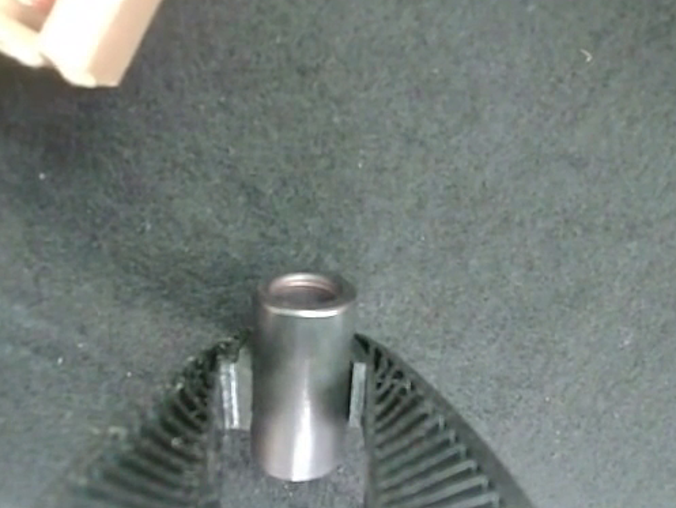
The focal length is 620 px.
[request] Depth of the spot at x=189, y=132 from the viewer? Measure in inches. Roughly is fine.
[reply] 5
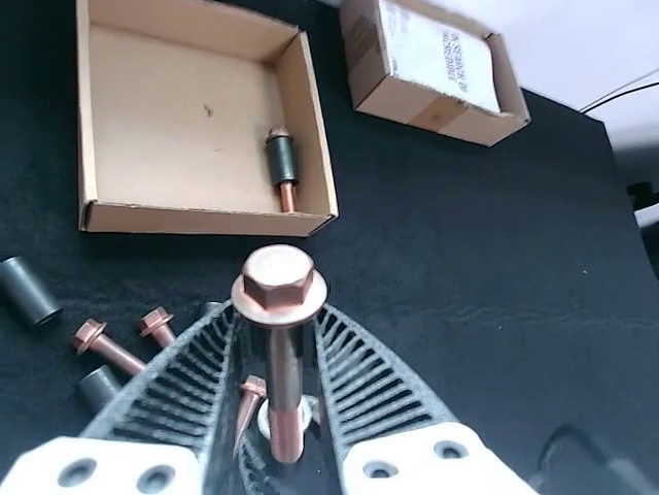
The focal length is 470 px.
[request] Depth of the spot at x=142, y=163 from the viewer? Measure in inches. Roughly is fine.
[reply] 11
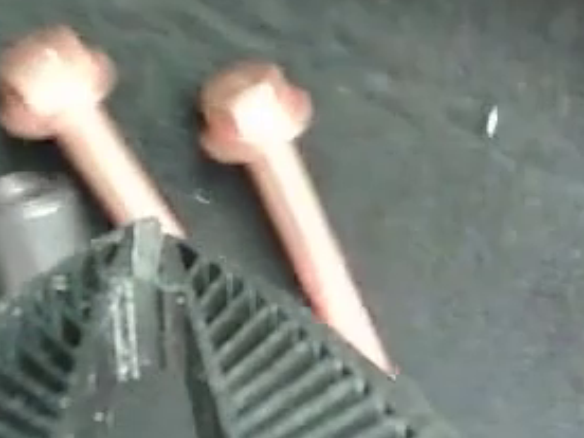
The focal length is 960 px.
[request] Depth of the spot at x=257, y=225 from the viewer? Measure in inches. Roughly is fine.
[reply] 7
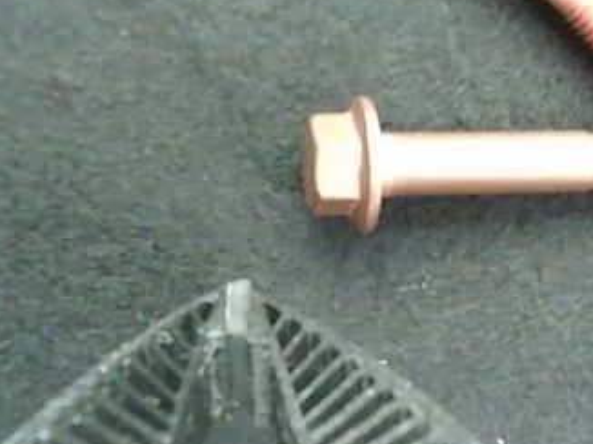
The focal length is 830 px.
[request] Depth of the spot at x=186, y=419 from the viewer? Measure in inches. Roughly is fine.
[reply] 4
